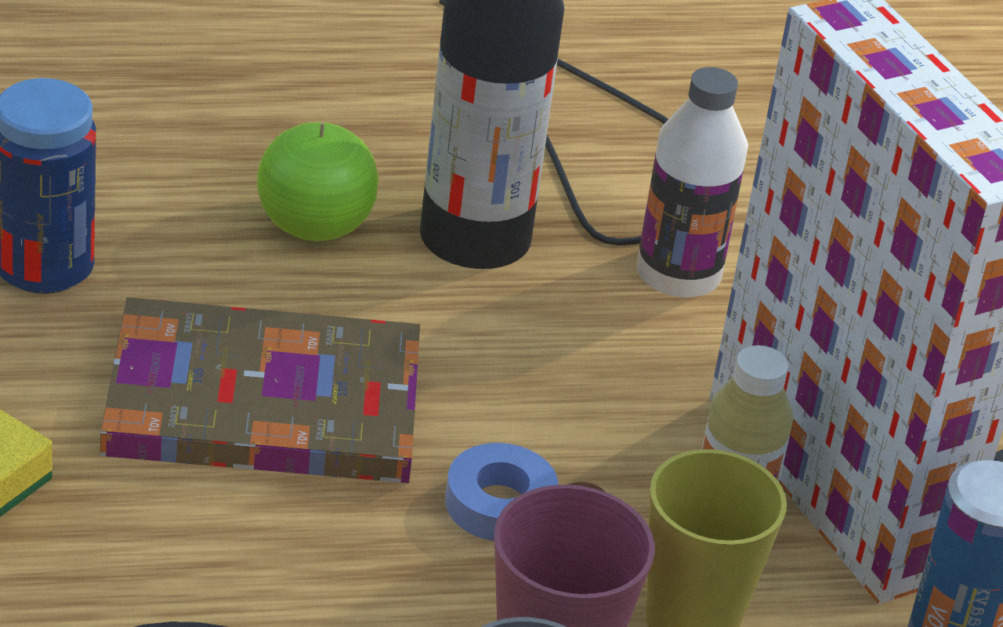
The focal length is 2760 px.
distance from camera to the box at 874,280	1.55 m.
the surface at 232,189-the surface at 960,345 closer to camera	The surface at 960,345.
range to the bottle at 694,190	1.78 m.
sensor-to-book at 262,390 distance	1.69 m.
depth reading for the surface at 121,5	2.03 m.
